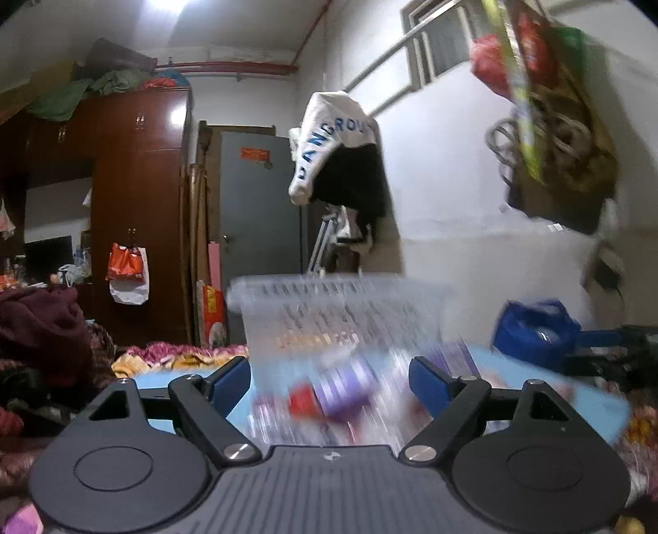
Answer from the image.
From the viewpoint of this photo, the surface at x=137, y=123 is 1.84 meters away.
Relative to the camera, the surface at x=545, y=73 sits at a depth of 0.42 meters.
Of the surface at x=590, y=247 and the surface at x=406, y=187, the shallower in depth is the surface at x=590, y=247.
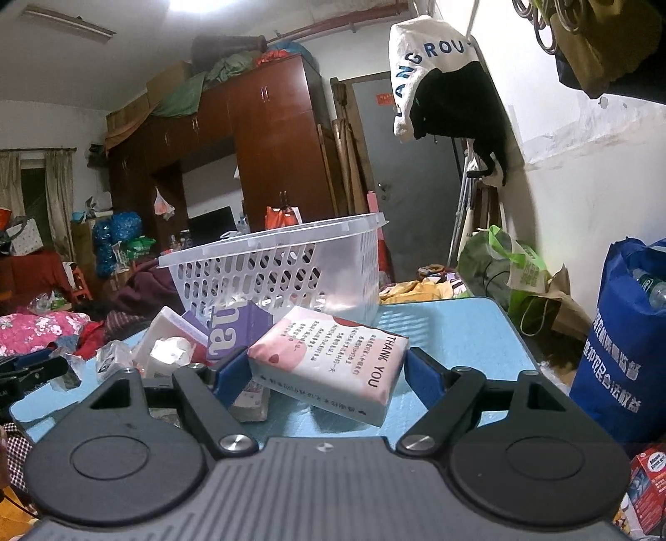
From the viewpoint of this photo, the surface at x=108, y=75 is 2.37 meters away.
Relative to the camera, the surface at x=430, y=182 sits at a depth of 2.51 meters.
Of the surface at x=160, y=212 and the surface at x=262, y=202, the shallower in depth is the surface at x=262, y=202.
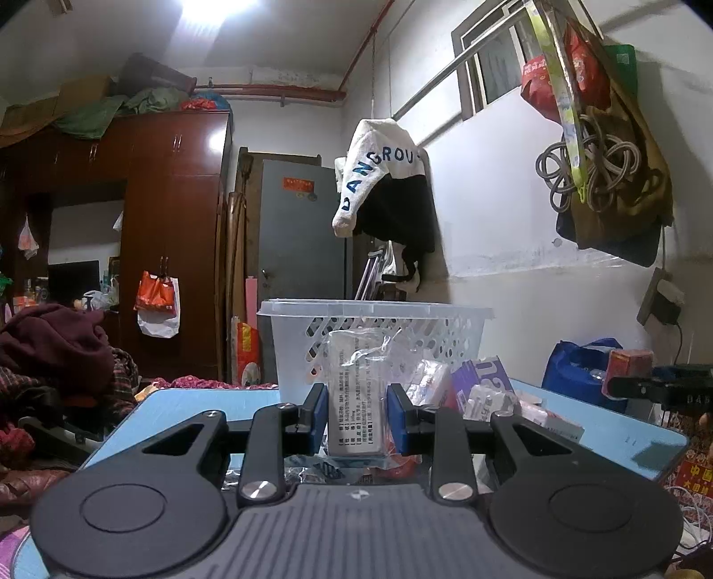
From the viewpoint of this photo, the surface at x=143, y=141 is 1.94 meters away.
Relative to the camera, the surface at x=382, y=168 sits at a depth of 1.33 meters.
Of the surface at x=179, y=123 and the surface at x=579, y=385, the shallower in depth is the surface at x=579, y=385.
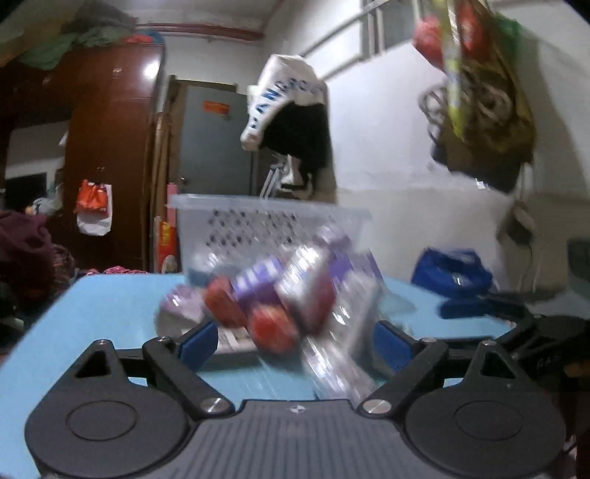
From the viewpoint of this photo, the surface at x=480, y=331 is 0.29 meters away.
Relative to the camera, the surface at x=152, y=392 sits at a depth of 0.06 meters.
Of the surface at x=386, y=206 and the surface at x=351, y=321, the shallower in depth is the surface at x=351, y=321.
